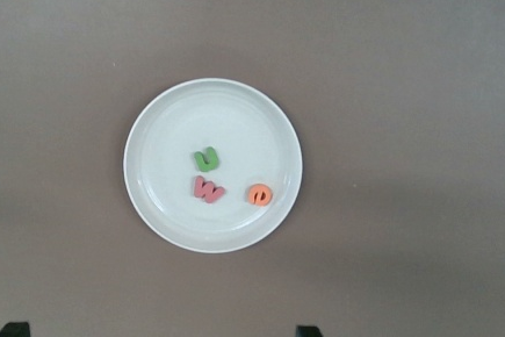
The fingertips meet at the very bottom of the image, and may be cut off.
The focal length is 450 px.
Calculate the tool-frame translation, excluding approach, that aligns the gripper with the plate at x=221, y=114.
Move the gripper 4.1 cm to the right and 8.3 cm up.
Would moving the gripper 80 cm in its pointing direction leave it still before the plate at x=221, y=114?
No
